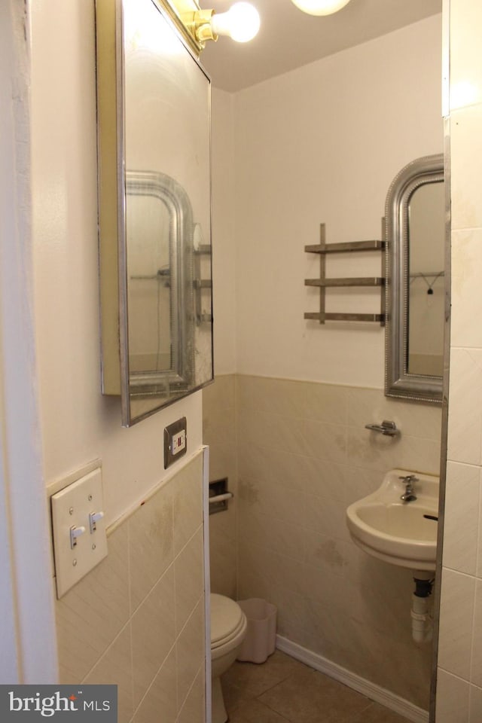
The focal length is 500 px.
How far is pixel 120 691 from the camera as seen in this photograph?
0.82 m

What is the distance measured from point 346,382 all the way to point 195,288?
1.18 m

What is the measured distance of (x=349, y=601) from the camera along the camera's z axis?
2.15 metres

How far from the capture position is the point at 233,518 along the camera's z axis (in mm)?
2525

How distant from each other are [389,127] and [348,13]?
41 centimetres

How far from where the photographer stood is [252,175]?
2359 mm

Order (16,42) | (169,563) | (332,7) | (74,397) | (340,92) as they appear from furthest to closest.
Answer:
1. (340,92)
2. (332,7)
3. (169,563)
4. (74,397)
5. (16,42)

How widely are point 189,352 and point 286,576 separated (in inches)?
67.8

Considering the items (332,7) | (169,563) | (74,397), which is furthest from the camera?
(332,7)

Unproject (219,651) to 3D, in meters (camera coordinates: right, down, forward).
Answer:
(-0.08, 1.07, 1.84)

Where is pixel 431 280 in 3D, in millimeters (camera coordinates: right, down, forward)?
(697, -297, 1827)

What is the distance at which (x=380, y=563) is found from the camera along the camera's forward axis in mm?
2020

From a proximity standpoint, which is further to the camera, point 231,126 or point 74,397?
point 231,126

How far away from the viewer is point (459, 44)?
112 centimetres

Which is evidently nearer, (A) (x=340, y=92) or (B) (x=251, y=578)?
(A) (x=340, y=92)

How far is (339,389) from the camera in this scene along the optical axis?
83.0 inches

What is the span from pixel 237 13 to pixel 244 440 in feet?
6.01

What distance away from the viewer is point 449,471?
120 centimetres

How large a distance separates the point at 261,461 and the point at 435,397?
0.93 meters

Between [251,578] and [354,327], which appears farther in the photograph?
[251,578]

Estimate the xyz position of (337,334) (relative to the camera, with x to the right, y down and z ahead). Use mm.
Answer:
(408, -113, 2115)

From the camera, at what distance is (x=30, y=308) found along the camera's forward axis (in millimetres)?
580

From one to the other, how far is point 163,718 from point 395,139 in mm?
1941
